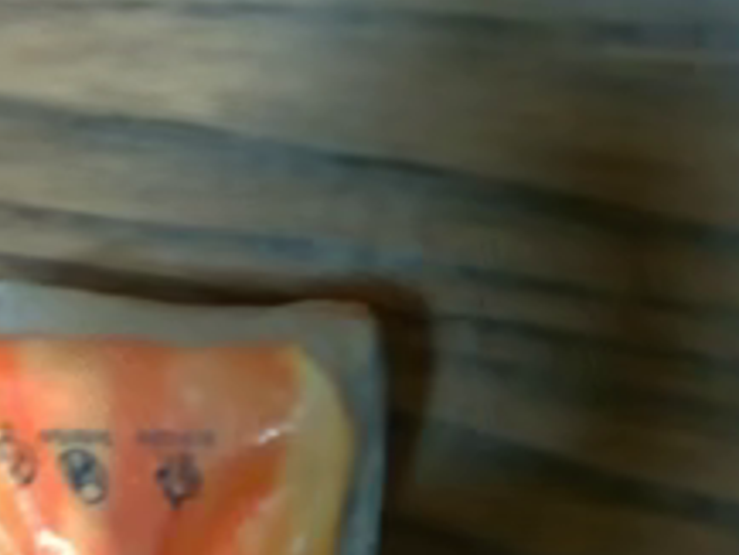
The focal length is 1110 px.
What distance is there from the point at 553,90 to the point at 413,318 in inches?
0.88

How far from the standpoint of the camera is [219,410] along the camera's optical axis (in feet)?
0.305

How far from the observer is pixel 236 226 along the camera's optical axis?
0.101 m

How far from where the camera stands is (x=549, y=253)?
3.80 inches

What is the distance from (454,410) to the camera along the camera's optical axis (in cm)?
9.9

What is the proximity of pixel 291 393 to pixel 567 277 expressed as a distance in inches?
1.00

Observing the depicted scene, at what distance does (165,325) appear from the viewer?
98 mm

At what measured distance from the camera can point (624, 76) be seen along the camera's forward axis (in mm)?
94

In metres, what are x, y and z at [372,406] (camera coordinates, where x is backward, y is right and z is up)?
(-0.098, 0.000, -0.012)

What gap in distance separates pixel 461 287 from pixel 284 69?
0.96 inches

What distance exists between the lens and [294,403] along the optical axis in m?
0.092

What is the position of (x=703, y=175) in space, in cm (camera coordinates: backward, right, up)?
(-9.4, 2.7, 0.8)

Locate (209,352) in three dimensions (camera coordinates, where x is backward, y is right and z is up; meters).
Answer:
(-0.095, -0.014, -0.007)

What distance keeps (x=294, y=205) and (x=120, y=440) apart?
2.6cm

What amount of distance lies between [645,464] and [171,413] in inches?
1.62

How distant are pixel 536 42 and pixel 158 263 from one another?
0.126 ft

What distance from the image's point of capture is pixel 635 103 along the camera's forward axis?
3.71 inches

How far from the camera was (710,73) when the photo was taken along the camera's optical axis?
93 mm
